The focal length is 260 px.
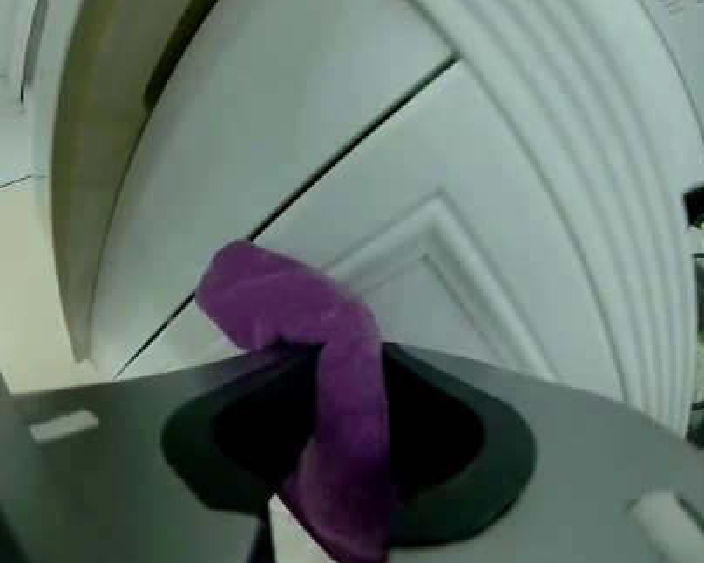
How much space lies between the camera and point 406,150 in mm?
81

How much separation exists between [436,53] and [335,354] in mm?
113

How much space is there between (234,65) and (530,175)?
0.411ft

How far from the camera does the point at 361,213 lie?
0.326 ft

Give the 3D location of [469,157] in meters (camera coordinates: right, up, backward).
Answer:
(0.040, 0.040, -0.077)

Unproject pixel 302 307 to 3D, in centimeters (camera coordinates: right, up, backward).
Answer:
(-2.0, -1.1, -10.9)

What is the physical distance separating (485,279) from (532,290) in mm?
21

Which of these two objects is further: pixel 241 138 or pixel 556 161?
pixel 241 138

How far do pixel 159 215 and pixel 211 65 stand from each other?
3.81 inches

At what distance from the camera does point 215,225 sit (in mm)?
127

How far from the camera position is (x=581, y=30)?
1.61 inches

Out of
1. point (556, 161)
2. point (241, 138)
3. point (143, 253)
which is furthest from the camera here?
point (143, 253)

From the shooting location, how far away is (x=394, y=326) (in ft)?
0.406

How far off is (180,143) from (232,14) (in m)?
0.068

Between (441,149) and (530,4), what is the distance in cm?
5.8

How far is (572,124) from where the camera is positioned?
2.37 inches

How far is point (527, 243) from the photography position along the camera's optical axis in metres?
0.087

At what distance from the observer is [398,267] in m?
0.108

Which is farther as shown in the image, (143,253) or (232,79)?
(143,253)

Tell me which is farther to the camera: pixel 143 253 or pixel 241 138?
pixel 143 253

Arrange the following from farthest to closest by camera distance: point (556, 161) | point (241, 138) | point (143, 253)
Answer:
1. point (143, 253)
2. point (241, 138)
3. point (556, 161)

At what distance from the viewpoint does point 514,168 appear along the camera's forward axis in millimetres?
74

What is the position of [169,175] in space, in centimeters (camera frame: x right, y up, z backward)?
(-10.2, 5.4, -12.2)
